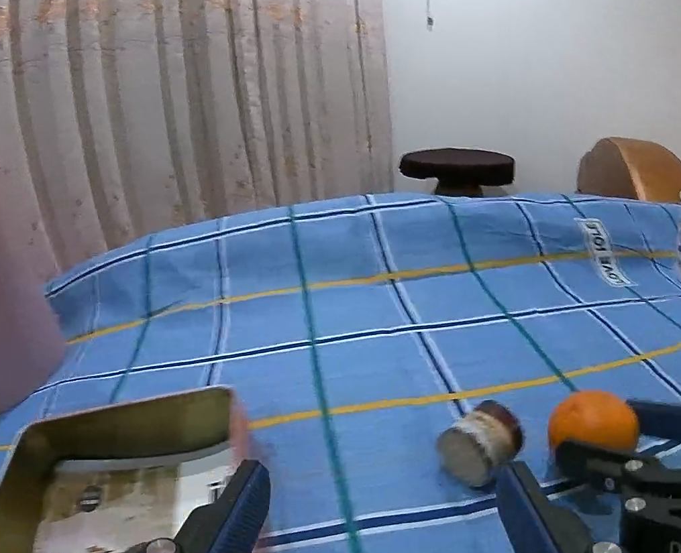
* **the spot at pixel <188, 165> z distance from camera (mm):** 1260
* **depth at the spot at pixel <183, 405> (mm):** 198
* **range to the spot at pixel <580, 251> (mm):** 378
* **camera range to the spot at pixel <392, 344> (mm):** 292
